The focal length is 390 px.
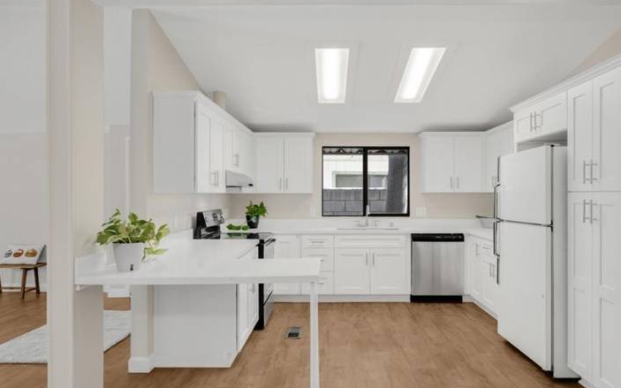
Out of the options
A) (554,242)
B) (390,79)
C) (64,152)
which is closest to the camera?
(64,152)

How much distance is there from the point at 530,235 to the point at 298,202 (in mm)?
3406

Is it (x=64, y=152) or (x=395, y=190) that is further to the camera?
(x=395, y=190)

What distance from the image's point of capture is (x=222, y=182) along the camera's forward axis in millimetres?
4072

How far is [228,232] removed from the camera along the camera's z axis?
4.91m

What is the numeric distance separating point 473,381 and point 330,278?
2.51 meters

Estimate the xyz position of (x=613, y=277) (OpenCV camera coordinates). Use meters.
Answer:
(1.94, 0.54, 2.45)

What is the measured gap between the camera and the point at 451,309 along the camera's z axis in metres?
4.85

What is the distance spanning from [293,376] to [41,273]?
15.8 ft

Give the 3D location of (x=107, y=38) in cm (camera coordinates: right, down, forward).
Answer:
(-197, -151, 393)

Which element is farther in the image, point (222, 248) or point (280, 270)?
point (222, 248)

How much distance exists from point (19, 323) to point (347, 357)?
366 cm

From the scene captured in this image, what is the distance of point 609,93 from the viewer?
8.23ft

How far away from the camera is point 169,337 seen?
10.7 ft

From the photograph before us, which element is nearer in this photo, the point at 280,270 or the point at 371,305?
the point at 280,270

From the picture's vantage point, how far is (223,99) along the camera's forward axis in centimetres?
462

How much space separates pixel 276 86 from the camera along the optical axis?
459 cm

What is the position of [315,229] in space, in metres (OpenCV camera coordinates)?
(0.08, 0.50, 5.53)

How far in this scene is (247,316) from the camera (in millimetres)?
3703

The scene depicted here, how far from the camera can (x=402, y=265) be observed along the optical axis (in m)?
5.20

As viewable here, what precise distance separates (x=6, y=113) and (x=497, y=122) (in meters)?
6.80

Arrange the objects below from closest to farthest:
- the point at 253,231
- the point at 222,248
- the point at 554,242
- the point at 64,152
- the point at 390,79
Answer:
the point at 64,152, the point at 554,242, the point at 222,248, the point at 390,79, the point at 253,231

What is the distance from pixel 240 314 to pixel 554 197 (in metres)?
2.72
